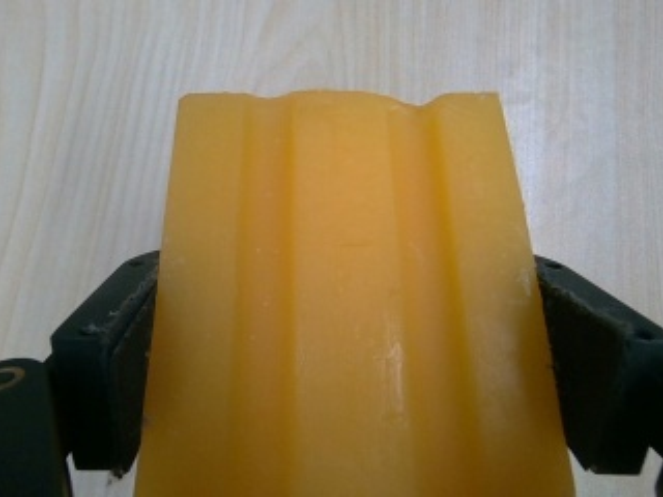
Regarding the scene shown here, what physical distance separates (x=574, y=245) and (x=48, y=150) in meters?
0.22

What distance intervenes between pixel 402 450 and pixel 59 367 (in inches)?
2.10

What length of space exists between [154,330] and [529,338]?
0.206 feet

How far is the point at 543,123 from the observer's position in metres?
0.19

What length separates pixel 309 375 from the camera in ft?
0.24

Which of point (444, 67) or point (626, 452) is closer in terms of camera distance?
point (626, 452)

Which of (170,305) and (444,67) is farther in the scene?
(444,67)

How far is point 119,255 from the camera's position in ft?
0.59

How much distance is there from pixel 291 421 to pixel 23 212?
171 mm

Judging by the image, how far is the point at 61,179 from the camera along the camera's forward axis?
0.600 ft

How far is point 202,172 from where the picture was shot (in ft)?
0.27

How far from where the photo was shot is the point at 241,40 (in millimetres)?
195

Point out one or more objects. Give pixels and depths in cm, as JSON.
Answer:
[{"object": "orange block", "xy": [347, 311], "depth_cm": 7.6}]

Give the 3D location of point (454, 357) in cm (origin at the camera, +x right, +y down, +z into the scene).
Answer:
(2.0, 1.8, 7.5)

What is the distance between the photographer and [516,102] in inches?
7.67

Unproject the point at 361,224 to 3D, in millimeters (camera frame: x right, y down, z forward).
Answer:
(5, -4, 80)

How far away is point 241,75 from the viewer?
0.19 metres
